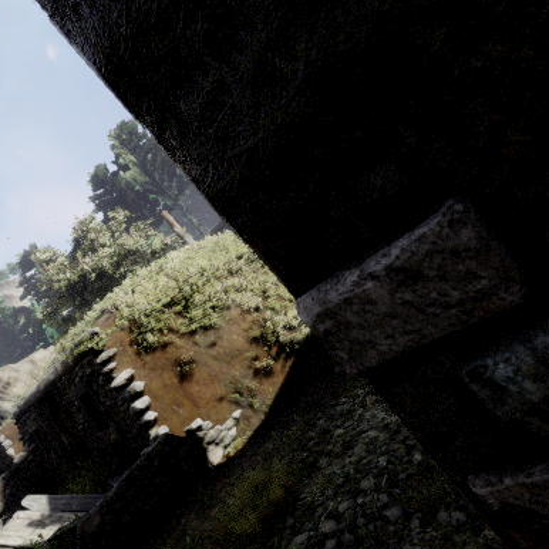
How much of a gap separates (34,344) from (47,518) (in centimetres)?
4096

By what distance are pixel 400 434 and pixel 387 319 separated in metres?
3.69

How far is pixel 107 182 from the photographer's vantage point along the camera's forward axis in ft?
124

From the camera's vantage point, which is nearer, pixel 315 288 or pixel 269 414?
pixel 315 288

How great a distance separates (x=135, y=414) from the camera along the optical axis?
6974mm

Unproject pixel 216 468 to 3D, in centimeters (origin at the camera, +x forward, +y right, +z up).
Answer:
(685, -91, -304)

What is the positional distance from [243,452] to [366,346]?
5.78m

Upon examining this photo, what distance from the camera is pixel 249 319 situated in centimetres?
866

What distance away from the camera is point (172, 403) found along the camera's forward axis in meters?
7.45

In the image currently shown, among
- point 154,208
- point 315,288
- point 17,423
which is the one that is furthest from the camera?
point 154,208

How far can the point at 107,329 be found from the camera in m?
7.97

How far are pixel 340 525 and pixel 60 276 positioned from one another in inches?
734

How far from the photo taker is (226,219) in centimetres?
175

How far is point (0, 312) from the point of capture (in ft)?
137

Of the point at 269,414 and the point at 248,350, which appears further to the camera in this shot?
the point at 248,350

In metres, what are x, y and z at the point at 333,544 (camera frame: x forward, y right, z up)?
(3.73, 0.48, -2.25)

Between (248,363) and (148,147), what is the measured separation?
34.0 m

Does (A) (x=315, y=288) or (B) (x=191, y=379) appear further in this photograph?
(B) (x=191, y=379)

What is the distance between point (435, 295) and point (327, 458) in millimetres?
4264

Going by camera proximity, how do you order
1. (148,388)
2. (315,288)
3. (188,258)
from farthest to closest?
(188,258)
(148,388)
(315,288)

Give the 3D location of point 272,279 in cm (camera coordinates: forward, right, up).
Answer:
(955, -8, -12)

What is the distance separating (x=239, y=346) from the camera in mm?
8294

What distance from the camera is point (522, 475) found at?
1.56m
